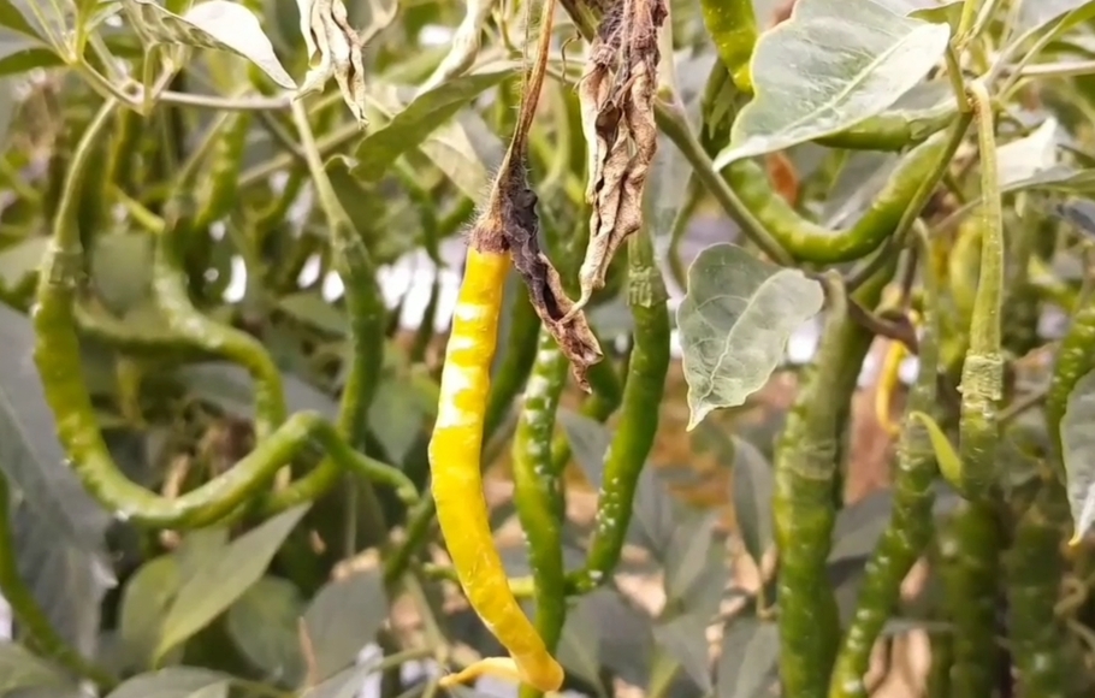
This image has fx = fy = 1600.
The broad green leaf located at 737,324 is at a depth of forty centimetres.
The distance separating the diseased pepper pod located at 632,412 and the broad green leaf located at 737,324 is roughly seven centimetres.
The actual length of the diseased pepper pod located at 632,412 is close to ten centimetres.
A gripper closing on the diseased pepper pod located at 632,412 needs an opening of about one centimetre.
